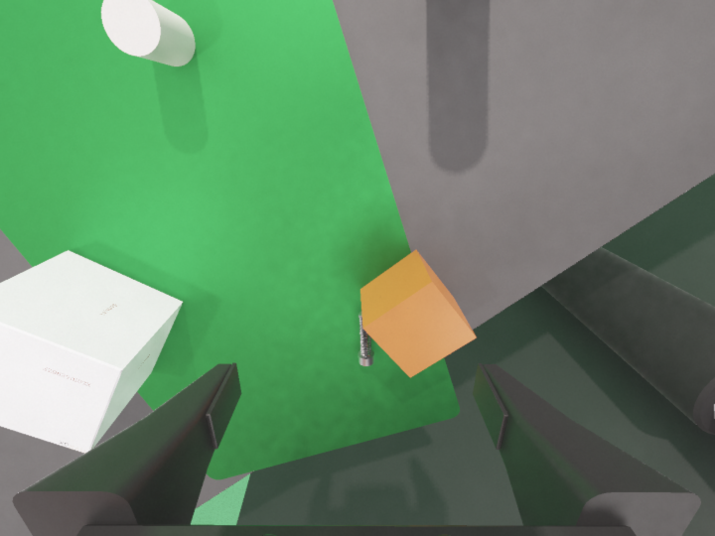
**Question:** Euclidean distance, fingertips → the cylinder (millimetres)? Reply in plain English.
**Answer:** The cylinder sits 170 mm from the gripper's fingertips.

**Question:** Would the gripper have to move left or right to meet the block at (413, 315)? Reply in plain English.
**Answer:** To center on the block at (413, 315), the arm must translate right.

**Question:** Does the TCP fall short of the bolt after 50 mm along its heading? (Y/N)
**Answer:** Y

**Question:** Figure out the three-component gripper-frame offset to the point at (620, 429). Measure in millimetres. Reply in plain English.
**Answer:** The fingertips will meet the point at (620, 429) after a gripper-frame move of 284 mm to the right, 214 mm down and 165 mm forward.

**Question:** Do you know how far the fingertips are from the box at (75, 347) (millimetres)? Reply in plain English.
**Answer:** The distance from the fingertips to the box at (75, 347) is 150 mm.

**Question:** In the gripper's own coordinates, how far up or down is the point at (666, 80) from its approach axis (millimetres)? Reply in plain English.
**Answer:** In the gripper frame, the vertical correction needed to align with the point at (666, 80) is 112 mm up.

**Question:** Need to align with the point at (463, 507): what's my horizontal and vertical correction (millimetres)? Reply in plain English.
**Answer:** The gripper is lined up with the point at (463, 507) once it moves 130 mm to the right and 345 mm down.

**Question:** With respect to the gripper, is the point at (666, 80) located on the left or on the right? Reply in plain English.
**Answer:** Measured against the claw, the point at (666, 80) lies right.

